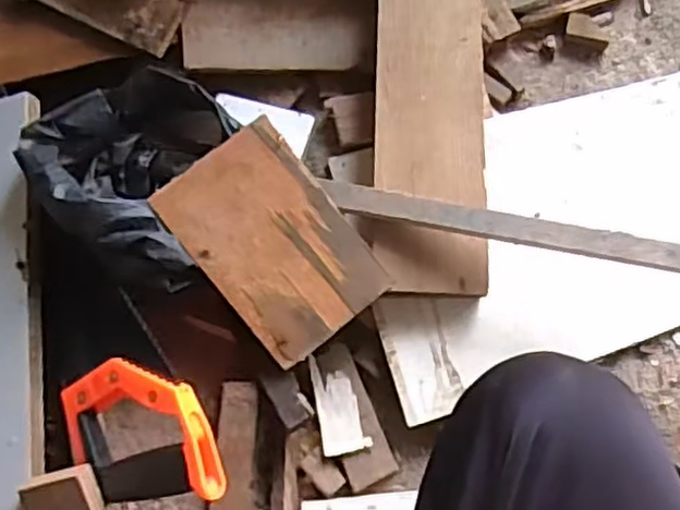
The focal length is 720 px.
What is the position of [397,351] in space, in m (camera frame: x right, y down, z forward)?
(0.054, 0.088, 0.674)

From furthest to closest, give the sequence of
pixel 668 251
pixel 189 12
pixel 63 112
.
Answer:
pixel 189 12 → pixel 63 112 → pixel 668 251

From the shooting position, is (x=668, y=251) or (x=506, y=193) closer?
(x=668, y=251)

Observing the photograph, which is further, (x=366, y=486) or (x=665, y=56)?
(x=665, y=56)

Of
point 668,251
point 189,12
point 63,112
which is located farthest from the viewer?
point 189,12

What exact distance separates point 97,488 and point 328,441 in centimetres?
19.0

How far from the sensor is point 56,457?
0.63 meters

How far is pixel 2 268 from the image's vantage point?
0.65m

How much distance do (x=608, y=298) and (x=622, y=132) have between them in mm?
183

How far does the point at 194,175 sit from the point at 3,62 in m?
0.27

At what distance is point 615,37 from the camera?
0.79m

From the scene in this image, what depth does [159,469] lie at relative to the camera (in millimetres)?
622

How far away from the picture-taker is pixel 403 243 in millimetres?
664

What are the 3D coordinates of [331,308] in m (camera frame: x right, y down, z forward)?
(-0.006, 0.046, 0.638)

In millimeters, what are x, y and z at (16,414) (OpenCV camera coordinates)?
(-257, 127, 626)

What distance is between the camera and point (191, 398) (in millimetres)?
575

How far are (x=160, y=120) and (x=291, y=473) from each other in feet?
1.11

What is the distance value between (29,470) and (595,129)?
0.60 meters

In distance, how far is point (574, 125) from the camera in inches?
29.01

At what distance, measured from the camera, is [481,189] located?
675mm

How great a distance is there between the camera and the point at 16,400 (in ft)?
2.06

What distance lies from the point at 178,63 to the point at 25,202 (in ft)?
0.64

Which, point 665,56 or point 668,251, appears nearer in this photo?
point 668,251
